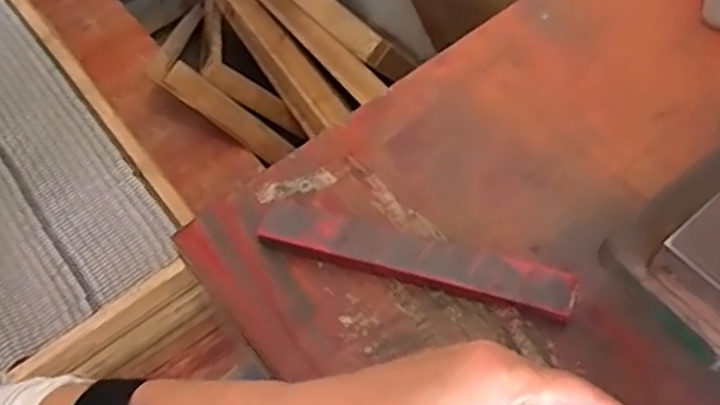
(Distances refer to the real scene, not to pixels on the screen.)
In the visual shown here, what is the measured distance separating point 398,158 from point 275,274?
92mm

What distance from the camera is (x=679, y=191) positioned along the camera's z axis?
265 mm

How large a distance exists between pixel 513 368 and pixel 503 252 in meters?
0.12

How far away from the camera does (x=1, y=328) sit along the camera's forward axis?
0.49 metres

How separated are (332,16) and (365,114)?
29.5 cm

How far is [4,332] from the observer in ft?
1.62

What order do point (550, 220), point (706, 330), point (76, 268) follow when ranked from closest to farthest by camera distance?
point (706, 330) → point (550, 220) → point (76, 268)

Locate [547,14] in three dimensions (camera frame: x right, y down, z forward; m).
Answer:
(0.112, -0.112, 0.433)

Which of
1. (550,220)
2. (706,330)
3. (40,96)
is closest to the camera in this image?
(706,330)

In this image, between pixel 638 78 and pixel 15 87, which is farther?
pixel 15 87

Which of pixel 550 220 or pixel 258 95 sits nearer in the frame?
pixel 550 220

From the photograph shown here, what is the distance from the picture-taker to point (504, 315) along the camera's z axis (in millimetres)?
339

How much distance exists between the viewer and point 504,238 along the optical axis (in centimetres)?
35.5

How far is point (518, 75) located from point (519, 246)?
0.11m

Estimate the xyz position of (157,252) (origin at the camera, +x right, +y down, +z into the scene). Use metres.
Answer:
(-0.145, 0.036, 0.519)

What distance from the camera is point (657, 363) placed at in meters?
0.33

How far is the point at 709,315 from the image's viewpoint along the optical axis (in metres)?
0.24

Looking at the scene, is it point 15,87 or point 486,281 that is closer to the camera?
point 486,281

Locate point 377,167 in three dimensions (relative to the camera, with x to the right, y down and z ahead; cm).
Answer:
(0.9, -1.9, 38.4)

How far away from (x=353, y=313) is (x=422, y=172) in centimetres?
8.6

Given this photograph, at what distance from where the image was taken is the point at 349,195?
0.38 m

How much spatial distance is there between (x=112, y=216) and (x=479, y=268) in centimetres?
31.6

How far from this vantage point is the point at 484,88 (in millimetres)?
405
